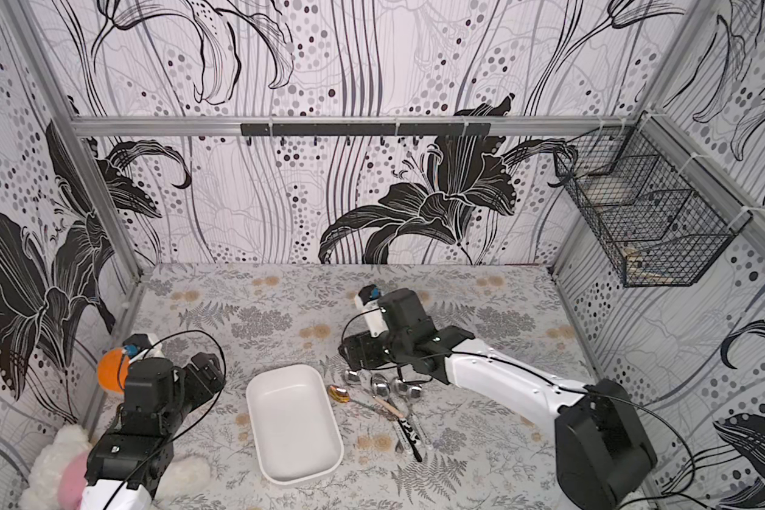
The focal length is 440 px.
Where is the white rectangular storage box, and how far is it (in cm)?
(296, 425), 94.0 cm
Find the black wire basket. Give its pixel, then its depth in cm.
(647, 201), 91.1 cm
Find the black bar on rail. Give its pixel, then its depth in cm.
(248, 129), 92.4 cm
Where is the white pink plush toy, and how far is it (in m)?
(61, 471), 0.778 m
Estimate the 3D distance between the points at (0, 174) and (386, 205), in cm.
79.6
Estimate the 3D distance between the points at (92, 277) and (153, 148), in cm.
34.1
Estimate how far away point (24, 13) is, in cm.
76.9
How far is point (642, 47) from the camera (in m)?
0.845
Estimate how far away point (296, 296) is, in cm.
118.0
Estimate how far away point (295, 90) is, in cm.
90.1
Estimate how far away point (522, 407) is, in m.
0.543
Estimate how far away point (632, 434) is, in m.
0.490
